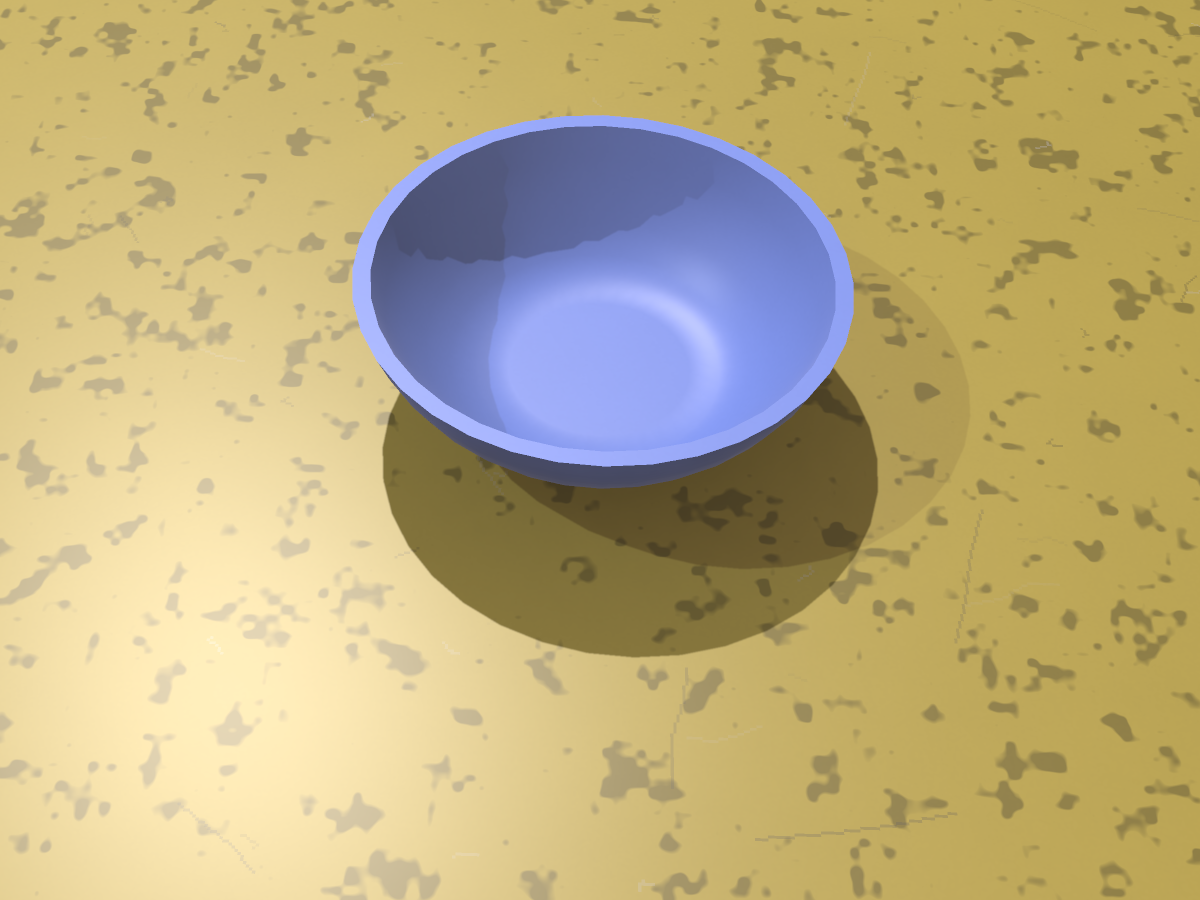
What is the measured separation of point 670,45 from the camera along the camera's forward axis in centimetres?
40.9

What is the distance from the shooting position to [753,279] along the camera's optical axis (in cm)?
34.6

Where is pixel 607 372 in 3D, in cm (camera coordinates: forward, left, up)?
(34.1, -0.1, 1.4)

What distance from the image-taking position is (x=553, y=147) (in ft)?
1.150

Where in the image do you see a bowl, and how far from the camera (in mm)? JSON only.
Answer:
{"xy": [602, 298], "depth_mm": 353}

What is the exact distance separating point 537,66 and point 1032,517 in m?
0.145

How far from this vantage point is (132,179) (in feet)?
1.229

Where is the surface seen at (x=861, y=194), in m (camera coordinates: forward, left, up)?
(0.380, -0.051, 0.050)

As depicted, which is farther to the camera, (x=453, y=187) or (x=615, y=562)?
(x=453, y=187)

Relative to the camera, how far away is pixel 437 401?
1.000 feet

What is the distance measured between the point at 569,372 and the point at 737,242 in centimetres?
3.9

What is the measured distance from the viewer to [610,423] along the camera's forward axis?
0.333 m

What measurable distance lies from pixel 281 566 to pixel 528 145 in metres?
0.089

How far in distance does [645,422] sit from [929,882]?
9.3 centimetres

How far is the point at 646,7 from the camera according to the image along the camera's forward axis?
1.368 ft

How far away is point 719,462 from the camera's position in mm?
309

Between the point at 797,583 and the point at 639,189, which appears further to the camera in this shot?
the point at 639,189

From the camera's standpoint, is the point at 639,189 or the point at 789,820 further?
the point at 639,189
